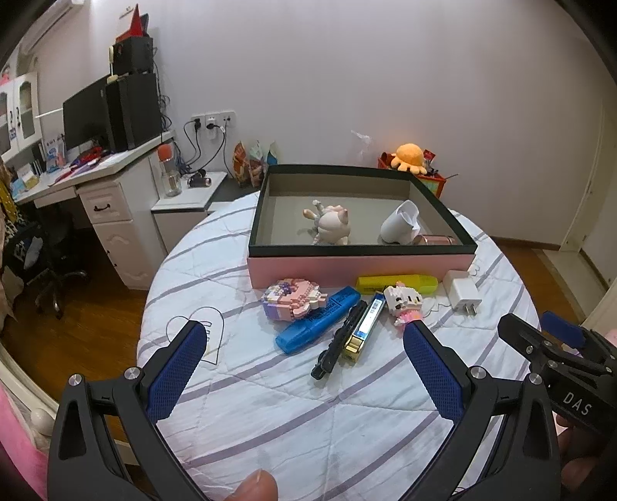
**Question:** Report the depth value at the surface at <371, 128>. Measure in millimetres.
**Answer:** 1080 millimetres

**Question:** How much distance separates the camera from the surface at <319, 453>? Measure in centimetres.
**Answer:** 13.3 centimetres

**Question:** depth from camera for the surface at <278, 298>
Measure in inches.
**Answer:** 8.6 inches

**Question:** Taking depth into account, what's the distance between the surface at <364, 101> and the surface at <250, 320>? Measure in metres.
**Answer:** 1.184 metres

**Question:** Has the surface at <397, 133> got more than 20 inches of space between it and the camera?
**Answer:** Yes

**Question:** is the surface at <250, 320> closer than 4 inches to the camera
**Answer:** No

